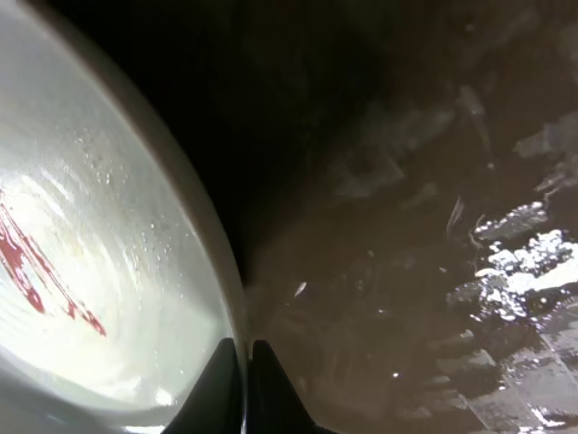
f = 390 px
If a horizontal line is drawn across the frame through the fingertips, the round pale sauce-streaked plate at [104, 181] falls above it.
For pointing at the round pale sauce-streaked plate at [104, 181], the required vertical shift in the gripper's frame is up.
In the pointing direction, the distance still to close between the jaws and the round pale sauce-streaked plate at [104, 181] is 1.8 cm.
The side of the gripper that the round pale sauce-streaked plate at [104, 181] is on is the left.
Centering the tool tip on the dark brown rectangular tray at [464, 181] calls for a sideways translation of 4.2 cm to the right.
